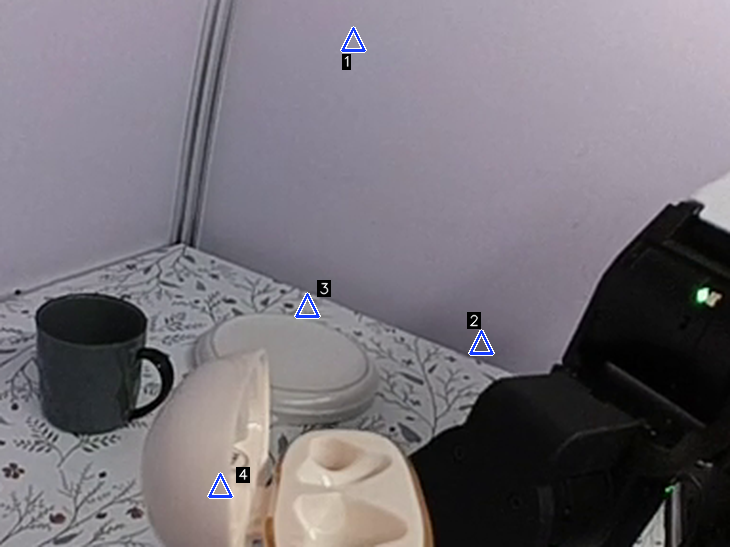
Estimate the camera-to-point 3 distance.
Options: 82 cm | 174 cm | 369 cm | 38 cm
82 cm

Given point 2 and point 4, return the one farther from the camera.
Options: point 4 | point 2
point 2

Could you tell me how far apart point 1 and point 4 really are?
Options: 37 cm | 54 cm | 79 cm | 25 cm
79 cm

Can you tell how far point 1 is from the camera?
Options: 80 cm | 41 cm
80 cm

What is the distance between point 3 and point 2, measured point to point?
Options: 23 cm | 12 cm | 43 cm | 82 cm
23 cm

